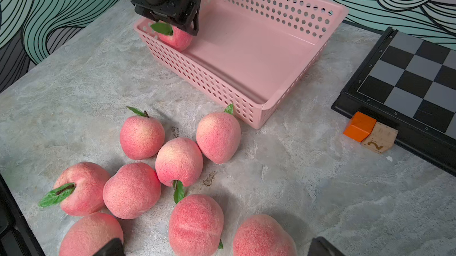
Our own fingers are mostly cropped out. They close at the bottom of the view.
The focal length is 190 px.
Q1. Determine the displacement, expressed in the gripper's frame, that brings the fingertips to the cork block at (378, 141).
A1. right by 9.8in, down by 1.6in, forward by 7.6in

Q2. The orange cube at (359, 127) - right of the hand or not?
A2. yes

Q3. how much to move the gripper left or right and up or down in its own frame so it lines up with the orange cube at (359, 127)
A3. right by 8.9in, down by 1.0in

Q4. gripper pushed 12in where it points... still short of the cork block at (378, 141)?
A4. no

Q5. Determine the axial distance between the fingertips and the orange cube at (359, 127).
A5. about 8.3in

